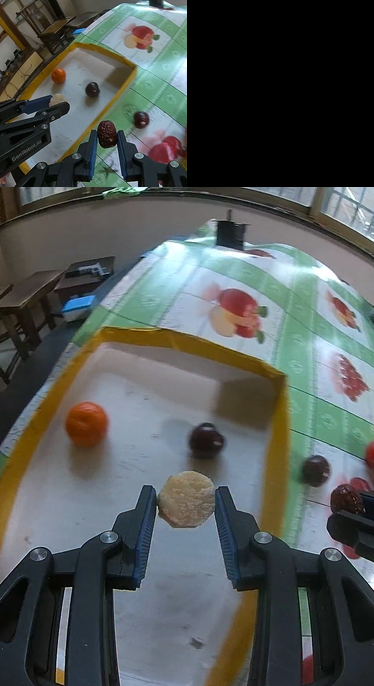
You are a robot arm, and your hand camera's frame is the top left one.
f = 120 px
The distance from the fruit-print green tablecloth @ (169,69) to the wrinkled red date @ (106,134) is 21.3 centimetres.
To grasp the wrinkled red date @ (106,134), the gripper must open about 2.0 centimetres.
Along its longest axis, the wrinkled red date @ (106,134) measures 2.9 centimetres.
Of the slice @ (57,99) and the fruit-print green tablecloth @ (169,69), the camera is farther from the fruit-print green tablecloth.
